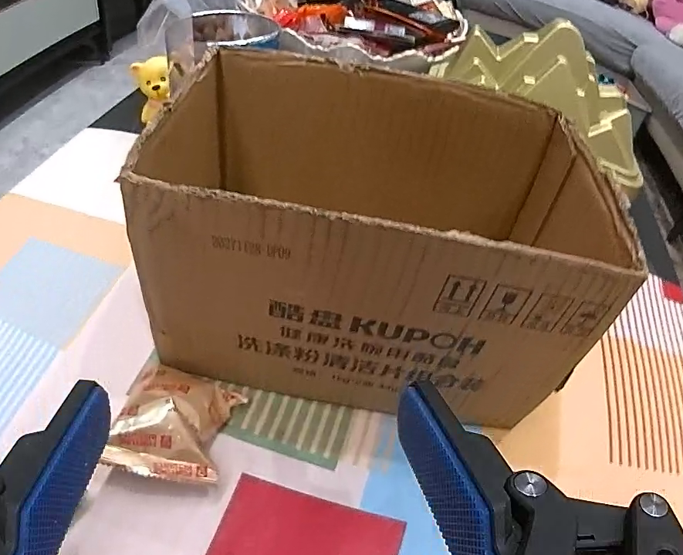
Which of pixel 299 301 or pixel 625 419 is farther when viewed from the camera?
pixel 625 419

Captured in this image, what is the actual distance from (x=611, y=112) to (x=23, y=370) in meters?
0.493

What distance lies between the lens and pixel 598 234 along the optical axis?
8.96 inches

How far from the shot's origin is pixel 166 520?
0.719 ft

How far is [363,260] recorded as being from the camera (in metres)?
0.187

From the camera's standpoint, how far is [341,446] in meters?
0.268

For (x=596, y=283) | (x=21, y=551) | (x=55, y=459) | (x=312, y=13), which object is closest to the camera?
(x=21, y=551)

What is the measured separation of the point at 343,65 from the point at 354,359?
0.174 metres

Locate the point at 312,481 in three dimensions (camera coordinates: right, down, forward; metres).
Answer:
(-0.013, 0.115, 0.251)

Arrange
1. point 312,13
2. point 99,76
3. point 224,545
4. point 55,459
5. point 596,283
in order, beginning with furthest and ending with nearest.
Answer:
1. point 99,76
2. point 312,13
3. point 224,545
4. point 596,283
5. point 55,459

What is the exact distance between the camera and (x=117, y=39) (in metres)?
1.717

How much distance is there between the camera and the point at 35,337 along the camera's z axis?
278 mm

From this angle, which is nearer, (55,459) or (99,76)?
(55,459)

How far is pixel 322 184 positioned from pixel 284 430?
0.564 ft

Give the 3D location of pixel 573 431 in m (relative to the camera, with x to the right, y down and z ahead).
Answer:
(0.166, 0.107, 0.295)

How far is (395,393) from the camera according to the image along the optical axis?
263 millimetres

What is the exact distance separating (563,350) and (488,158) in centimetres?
14.8

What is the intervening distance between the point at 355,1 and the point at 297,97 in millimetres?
336

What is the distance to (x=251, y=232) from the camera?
183 mm

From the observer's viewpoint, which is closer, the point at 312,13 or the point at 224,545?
the point at 224,545

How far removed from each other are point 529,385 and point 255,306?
154 millimetres

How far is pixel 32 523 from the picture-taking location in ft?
0.205

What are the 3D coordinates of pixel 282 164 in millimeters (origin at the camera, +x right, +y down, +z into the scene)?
(-40, -80, 329)
